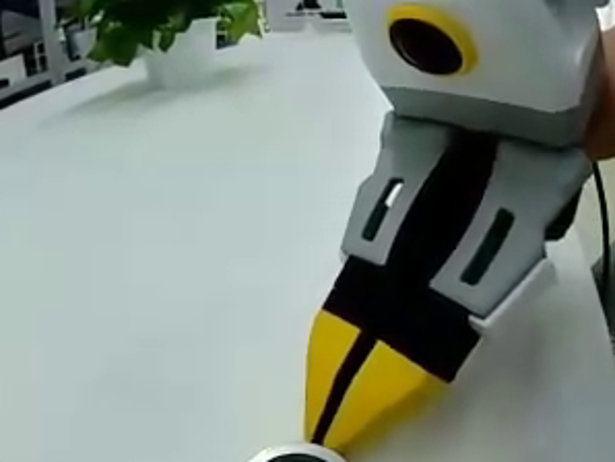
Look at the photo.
1. how far is the point at <141, 359> from the point at <580, 85> in real life
(Unit: centimetres) Answer in JSON.
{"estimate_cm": 20.4}
2. how far is the point at <277, 390> from the point at <543, 209> in real life
(Unit: centimetres) Answer in JSON.
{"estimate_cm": 12.5}
3. how far is the point at <242, 184> from the point at <498, 3> in real life
(Unit: centimetres) Answer in JSON.
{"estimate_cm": 28.5}
4. The point at <277, 390> or the point at <543, 209>, farther from camera? Answer in JSON.
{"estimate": "point at <277, 390>"}
5. Check whether the distance from the camera to the point at <580, 85> is below 6 cm. Answer in JSON.
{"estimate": false}
